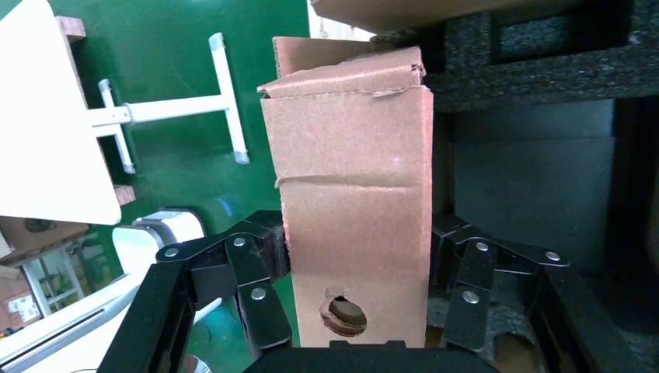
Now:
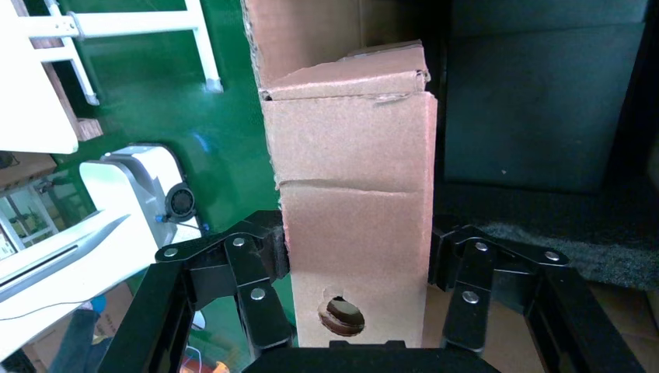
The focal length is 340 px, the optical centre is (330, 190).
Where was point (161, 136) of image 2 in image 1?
[189, 202]
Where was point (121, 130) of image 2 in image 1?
[153, 197]
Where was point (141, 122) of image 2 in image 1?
[171, 189]
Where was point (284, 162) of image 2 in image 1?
moved
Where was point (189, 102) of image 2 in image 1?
[217, 171]
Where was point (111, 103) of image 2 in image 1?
[146, 172]
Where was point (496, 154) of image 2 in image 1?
[502, 237]
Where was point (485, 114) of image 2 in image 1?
[489, 203]
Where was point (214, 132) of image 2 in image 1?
[239, 199]
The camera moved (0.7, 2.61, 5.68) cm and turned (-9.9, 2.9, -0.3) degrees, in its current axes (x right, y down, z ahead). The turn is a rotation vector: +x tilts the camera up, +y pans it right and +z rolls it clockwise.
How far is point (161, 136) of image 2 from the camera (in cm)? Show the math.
Same point in image 1: (189, 202)
Lens distortion: small
Without the rotation = (189, 202) rotated by (9.9, -2.9, 0.3) degrees = (167, 142)
Disparity in x = 167 - 161 = 6 px, too small to triangulate
Depth by eye: about 177.8 cm
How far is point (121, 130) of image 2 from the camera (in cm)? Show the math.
Same point in image 1: (153, 197)
Lens distortion: small
Without the rotation = (153, 197) rotated by (9.9, -2.9, 0.3) degrees = (128, 136)
Disparity in x = 128 - 121 = 7 px, too small to triangulate
Depth by eye: about 192.8 cm
